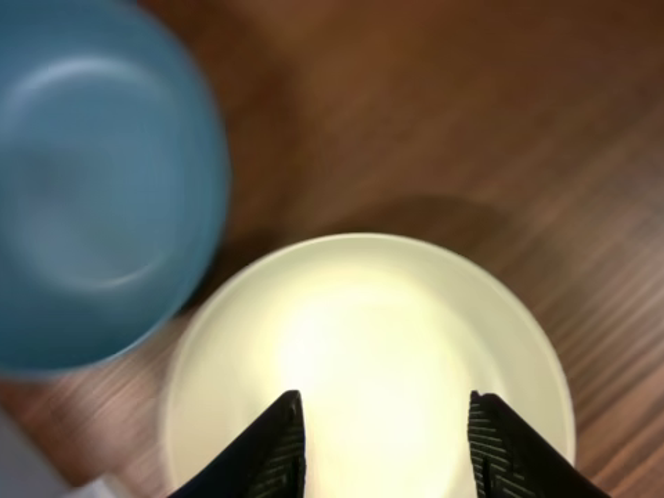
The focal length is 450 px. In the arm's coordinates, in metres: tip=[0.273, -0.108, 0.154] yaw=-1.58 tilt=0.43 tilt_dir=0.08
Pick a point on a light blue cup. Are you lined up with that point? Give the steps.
Light blue cup: pixel (96, 172)
Spot straight below the gripper: (410, 306)
Offset right in the picture ≈ -0.192 m
Offset up in the picture ≈ 0.079 m
Picture right, in the arm's axes = (cos(yaw), sin(yaw)) = (cos(-1.58), sin(-1.58)) = (-0.009, -1.000)
Picture up, in the arm's axes = (-sin(yaw), cos(yaw)) = (1.000, -0.009)
Move = offset right · picture right + offset up · picture up = -0.192 · (-0.009, -1.000) + 0.079 · (1.000, -0.009) = (0.081, 0.191) m
Target = tip + move = (0.273, -0.108) + (0.081, 0.191) = (0.354, 0.083) m
Length of the move = √(0.081² + 0.191²) = 0.207 m
Lined up (within 0.02 m)? 0.207 ≥ 0.02, so no
